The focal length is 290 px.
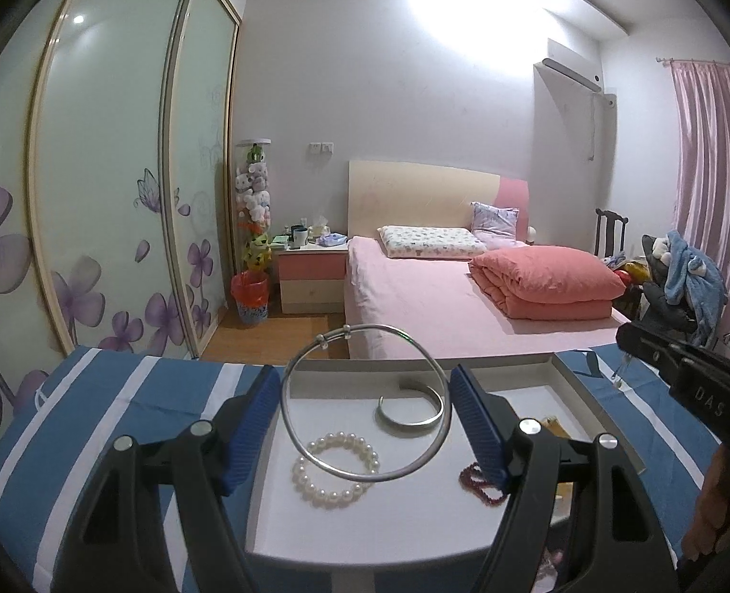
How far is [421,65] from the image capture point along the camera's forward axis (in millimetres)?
1668

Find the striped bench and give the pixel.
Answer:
[105, 405]

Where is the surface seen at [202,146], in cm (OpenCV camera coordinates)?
(-96.4, -88.7, 138.3)

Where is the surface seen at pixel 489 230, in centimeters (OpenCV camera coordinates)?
(93.0, -49.3, 201.9)

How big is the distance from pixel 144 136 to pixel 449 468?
4.708 feet

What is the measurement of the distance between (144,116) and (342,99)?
1384 mm

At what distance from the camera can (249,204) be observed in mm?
1770

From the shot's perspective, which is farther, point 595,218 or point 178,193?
point 595,218

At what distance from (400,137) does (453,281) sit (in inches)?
46.58

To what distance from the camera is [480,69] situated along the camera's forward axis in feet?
5.53

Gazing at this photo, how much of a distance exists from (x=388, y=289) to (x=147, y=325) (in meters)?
1.11

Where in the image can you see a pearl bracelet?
(338,495)

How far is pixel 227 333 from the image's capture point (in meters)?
1.72

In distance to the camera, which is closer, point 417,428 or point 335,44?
point 417,428

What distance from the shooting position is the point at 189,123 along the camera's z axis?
1.17 meters

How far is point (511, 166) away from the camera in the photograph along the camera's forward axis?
6.665ft

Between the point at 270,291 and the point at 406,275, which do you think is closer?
the point at 406,275

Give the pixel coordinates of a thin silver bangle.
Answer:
[365,403]

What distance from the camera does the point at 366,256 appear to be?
1.72 meters

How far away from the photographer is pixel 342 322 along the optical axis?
1.91m

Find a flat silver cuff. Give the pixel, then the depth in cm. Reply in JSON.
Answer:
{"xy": [411, 410], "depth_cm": 27.9}
